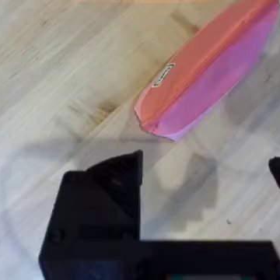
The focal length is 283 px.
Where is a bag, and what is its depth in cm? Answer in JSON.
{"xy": [208, 71], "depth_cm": 30.8}
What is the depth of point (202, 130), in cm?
39.8
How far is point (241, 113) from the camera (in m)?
0.410
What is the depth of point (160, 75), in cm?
33.7
